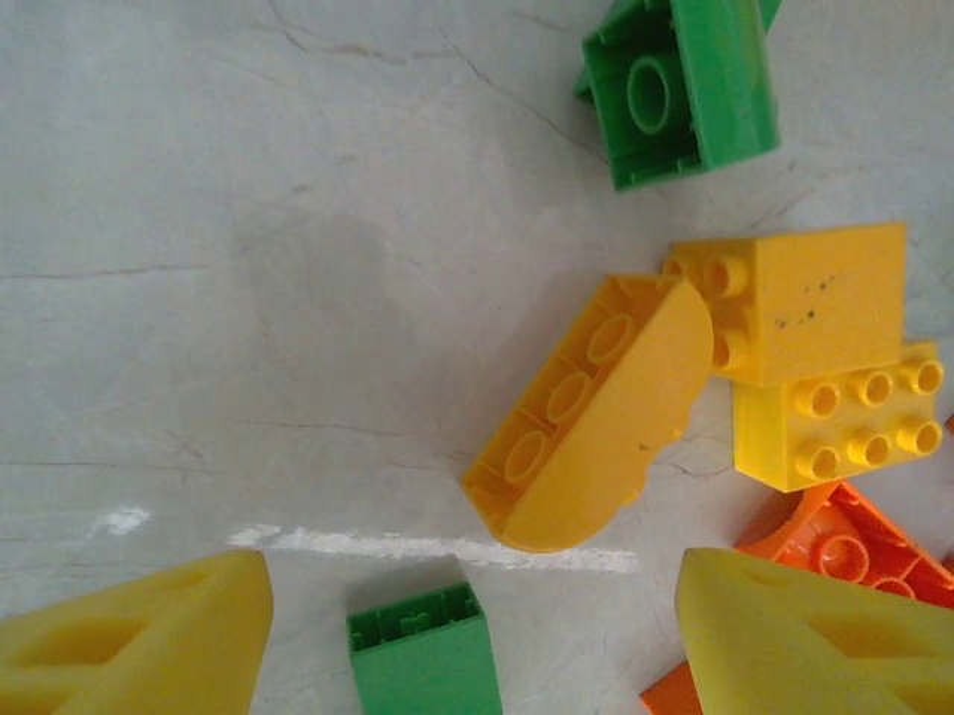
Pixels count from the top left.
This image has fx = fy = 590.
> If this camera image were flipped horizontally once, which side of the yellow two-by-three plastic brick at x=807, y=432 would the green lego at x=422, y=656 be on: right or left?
Right.
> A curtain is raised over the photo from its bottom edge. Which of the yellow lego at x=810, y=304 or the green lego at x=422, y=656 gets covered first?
The green lego.
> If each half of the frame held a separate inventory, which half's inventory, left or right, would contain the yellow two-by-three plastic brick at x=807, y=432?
Right.
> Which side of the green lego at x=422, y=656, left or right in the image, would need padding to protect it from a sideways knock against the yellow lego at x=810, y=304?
Right.
